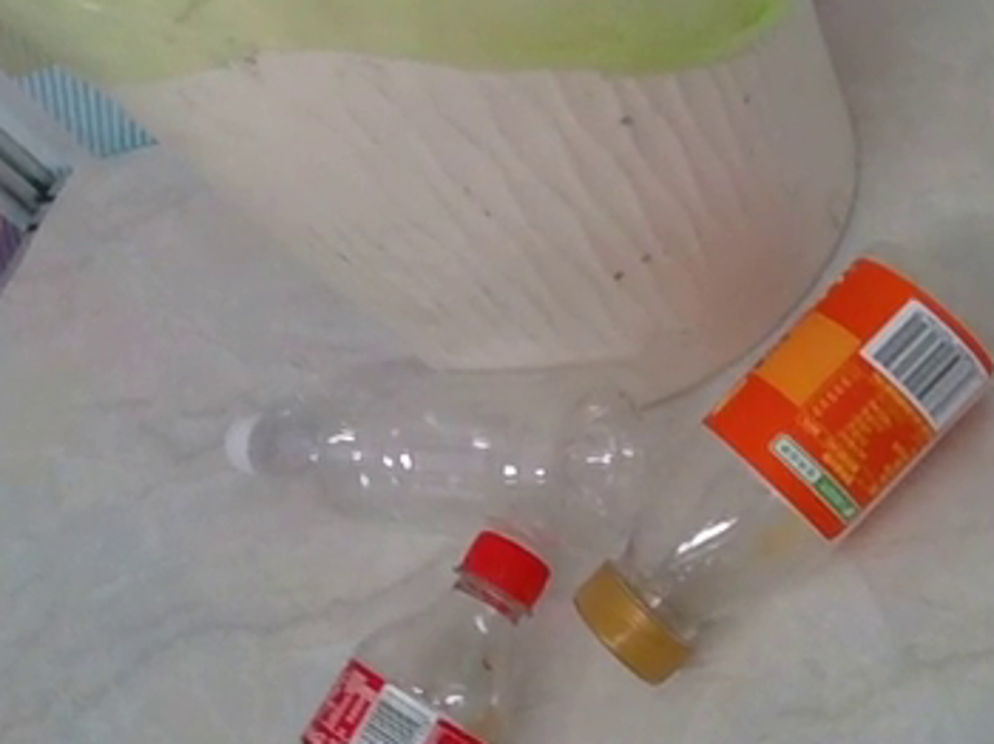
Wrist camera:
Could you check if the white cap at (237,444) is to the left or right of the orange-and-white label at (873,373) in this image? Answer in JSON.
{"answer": "left"}
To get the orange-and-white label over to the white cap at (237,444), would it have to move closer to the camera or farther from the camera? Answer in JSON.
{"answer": "farther"}
